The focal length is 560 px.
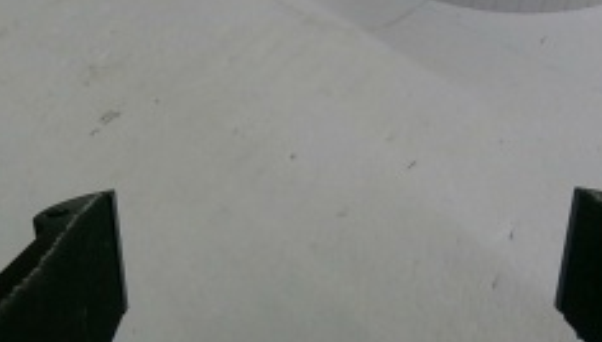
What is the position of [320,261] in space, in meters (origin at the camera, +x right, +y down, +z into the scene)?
(0.006, 0.030, 0.183)

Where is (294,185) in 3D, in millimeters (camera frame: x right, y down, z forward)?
(-2, 5, 203)

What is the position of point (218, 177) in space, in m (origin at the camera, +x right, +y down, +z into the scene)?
(-0.031, 0.003, 0.208)

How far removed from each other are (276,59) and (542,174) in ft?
0.387

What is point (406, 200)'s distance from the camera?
195 mm

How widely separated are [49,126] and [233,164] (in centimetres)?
8.4

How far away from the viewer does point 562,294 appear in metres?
0.105

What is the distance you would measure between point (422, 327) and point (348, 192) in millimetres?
55

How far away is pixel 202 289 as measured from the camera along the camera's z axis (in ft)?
0.587

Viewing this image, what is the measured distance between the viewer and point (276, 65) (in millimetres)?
243

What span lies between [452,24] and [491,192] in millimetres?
91

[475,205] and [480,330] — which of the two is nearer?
[480,330]

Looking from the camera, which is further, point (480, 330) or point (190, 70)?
point (190, 70)

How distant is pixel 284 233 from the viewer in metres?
0.191

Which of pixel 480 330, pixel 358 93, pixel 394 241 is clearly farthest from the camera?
pixel 358 93

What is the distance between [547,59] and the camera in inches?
9.14

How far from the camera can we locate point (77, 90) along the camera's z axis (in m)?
0.243

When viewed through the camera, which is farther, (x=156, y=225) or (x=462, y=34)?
(x=462, y=34)

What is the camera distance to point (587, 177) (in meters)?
0.195

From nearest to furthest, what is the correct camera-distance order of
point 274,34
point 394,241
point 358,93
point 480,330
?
point 480,330, point 394,241, point 358,93, point 274,34

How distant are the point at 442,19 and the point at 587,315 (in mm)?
184

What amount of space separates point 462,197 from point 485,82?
0.190ft

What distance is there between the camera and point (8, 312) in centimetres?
6.5
